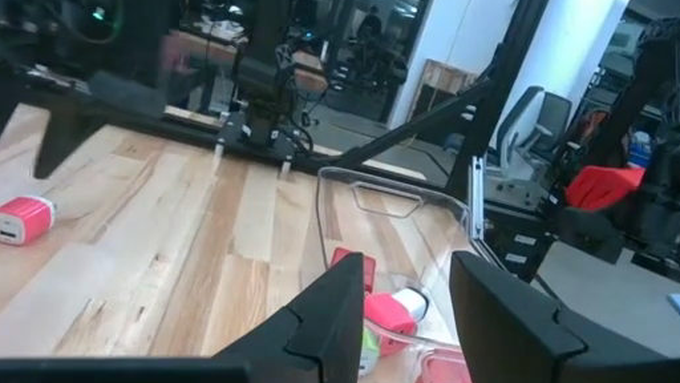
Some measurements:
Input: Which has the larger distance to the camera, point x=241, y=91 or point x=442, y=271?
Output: point x=241, y=91
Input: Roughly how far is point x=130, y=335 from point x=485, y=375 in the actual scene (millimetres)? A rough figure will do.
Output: 302
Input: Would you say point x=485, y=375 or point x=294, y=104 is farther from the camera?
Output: point x=294, y=104
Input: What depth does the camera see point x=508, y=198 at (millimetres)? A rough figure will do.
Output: 908
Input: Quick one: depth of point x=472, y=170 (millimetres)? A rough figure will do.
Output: 773
